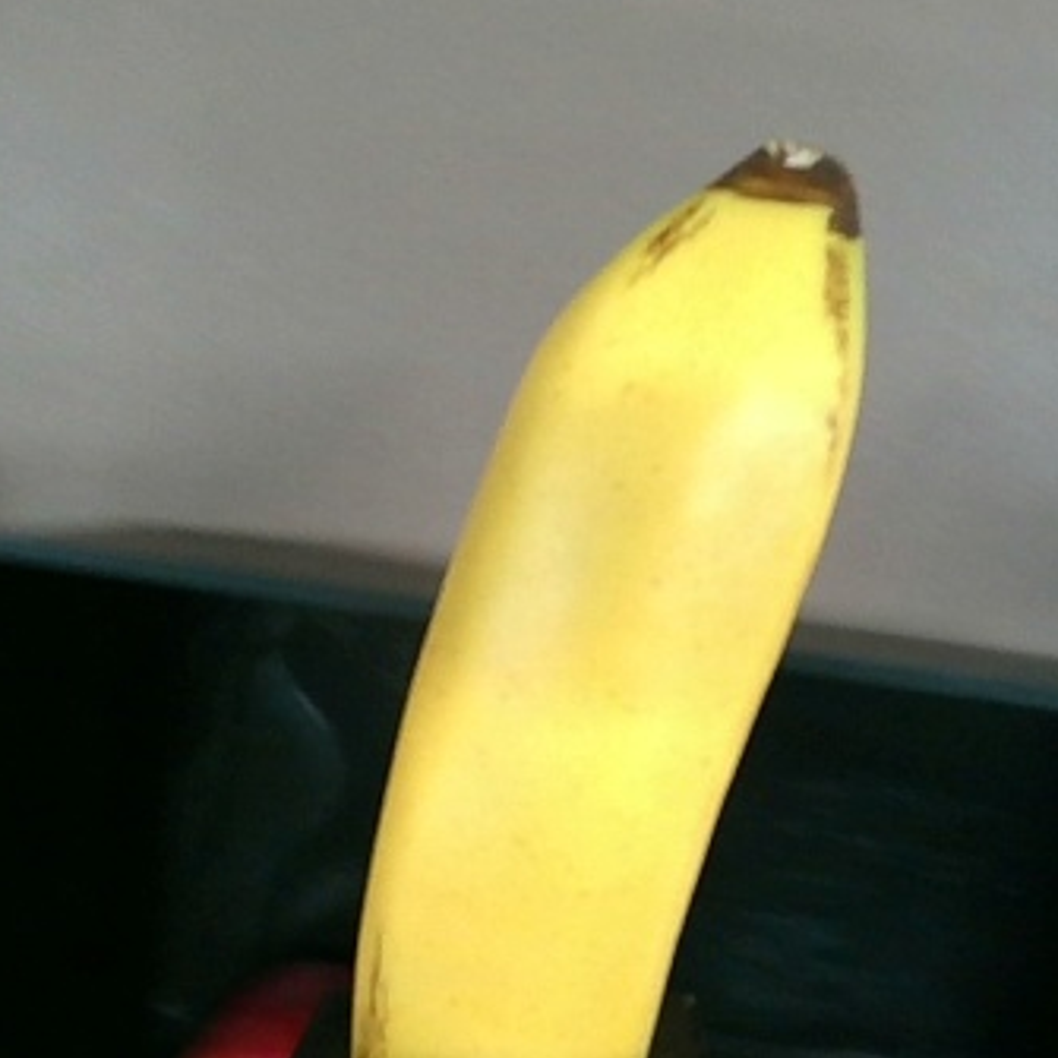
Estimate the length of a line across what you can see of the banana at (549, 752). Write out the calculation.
Actual span ~ 3.2 cm
Opposite edges: (406, 715), (724, 798)
Span in the image = sqrt((724 - 406)**2 + (798 - 715)**2) = 329 px
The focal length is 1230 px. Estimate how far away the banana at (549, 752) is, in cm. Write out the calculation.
Distance from the camera = focal length * actual span / span in the image = 1230 * 3.2 / 329 = 12.0 cm
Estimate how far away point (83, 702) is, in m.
0.299
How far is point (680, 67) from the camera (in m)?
0.299
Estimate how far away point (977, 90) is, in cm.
30.0
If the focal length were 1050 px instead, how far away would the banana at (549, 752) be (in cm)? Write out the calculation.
Distance from the camera = focal length * actual span / span in the image = 1050 * 3.2 / 329 = 10.2 cm
